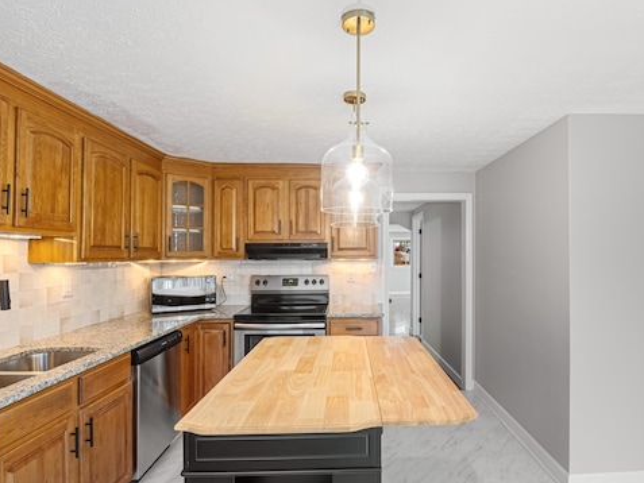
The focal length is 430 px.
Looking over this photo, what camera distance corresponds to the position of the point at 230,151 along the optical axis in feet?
12.0

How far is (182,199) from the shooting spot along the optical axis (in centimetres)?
397

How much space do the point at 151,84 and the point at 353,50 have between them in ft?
3.55

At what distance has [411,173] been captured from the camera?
4.33m

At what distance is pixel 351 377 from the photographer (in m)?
1.83

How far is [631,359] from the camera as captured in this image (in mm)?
2446

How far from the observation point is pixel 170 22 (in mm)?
1668

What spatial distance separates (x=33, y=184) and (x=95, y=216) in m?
0.58

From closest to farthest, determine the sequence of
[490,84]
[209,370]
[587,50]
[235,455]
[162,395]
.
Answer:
[235,455], [587,50], [490,84], [162,395], [209,370]

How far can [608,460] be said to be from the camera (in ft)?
8.02

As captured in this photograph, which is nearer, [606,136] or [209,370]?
[606,136]

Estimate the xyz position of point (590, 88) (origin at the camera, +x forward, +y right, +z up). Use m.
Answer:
(2.13, 1.40, 0.80)

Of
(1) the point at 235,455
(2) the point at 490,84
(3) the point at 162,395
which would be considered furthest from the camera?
(3) the point at 162,395

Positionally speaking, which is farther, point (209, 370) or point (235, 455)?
point (209, 370)

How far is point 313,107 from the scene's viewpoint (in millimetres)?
2531

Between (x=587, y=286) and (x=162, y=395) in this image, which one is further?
(x=162, y=395)

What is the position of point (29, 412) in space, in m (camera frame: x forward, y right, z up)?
(1.82, -1.18, -0.70)

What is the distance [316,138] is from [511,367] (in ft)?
7.91

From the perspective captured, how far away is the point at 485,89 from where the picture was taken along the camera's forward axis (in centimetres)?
220

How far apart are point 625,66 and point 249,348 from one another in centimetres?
319

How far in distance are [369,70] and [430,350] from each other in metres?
4.71

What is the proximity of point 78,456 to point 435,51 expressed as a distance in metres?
2.51

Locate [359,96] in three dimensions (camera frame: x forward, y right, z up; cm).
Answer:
(162, 15, 55)
